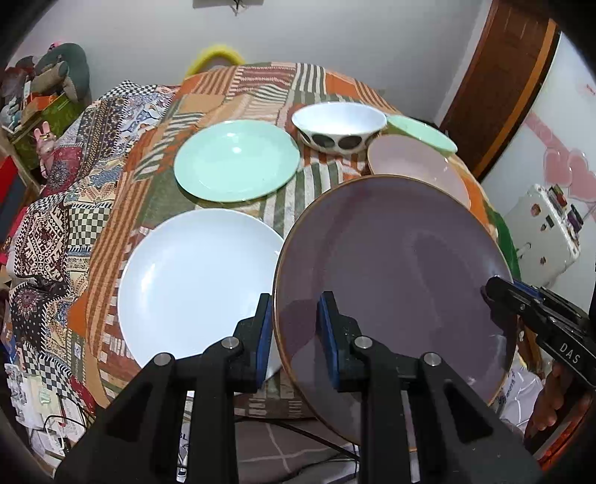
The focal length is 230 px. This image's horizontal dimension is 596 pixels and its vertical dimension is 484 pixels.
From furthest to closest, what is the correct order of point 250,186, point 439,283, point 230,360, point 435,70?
1. point 435,70
2. point 250,186
3. point 439,283
4. point 230,360

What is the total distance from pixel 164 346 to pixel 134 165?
0.447 metres

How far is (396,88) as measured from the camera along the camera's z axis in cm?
151.2

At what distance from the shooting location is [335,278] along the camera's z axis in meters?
0.131

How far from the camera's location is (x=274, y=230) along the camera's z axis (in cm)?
25.7

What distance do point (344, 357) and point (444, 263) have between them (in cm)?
12.7

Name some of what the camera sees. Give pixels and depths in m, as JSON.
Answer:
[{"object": "white plate", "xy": [197, 282], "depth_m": 0.215}, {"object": "large purple plate", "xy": [395, 282], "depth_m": 0.141}, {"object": "mint plate", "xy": [234, 160], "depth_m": 0.316}]

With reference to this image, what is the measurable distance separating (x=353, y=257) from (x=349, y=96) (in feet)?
2.048

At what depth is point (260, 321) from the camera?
9.2 cm

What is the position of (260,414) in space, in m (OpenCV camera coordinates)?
(-0.033, 0.146, 0.150)

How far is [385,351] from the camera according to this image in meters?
0.069

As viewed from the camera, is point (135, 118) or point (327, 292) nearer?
point (327, 292)

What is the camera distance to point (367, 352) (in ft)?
0.226

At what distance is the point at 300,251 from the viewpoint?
12.7cm

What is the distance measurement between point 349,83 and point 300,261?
0.802m

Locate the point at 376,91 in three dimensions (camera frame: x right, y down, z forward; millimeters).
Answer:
(639, -1233, 1516)

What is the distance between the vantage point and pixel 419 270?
14.7 centimetres

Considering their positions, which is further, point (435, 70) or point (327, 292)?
point (435, 70)
